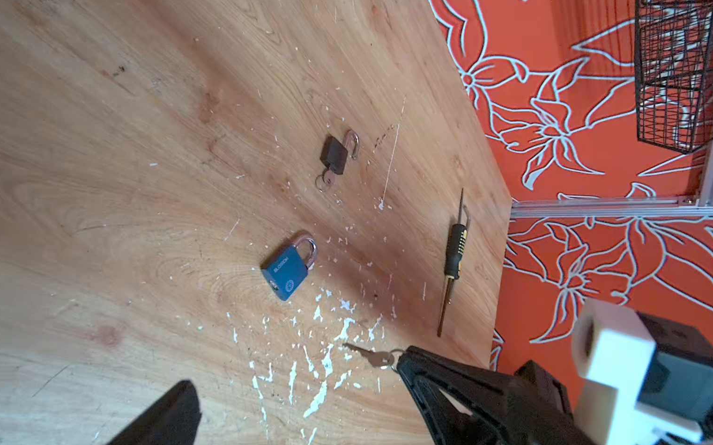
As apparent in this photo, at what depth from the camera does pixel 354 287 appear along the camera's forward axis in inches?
15.31

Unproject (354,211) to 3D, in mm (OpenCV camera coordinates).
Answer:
(-2, -14, 388)

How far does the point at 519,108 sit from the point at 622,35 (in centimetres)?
20.0

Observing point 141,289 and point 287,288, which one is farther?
point 287,288

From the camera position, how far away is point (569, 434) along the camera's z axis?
2.90 inches

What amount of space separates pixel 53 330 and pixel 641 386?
30.7 cm

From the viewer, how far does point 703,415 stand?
0.139 meters

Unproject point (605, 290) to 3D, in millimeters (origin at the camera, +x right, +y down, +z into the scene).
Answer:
(593, 151, 771)

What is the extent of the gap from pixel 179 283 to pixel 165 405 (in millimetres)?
175

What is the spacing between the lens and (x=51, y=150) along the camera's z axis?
180mm

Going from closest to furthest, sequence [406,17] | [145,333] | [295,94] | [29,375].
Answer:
[29,375] → [145,333] → [295,94] → [406,17]

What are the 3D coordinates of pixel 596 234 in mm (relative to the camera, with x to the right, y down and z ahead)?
(628, 28, 841)

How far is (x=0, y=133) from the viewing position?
0.165 m

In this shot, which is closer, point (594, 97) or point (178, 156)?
point (178, 156)

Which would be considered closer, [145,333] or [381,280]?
[145,333]

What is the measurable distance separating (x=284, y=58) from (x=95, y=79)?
6.38 inches

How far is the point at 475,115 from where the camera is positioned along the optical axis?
27.81 inches

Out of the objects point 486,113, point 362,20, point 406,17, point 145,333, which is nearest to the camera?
point 145,333

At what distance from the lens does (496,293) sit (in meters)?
0.808

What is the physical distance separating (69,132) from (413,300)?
436 millimetres

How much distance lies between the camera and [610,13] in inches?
19.79

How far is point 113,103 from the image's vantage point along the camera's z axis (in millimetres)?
202

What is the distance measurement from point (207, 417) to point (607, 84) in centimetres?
78.3
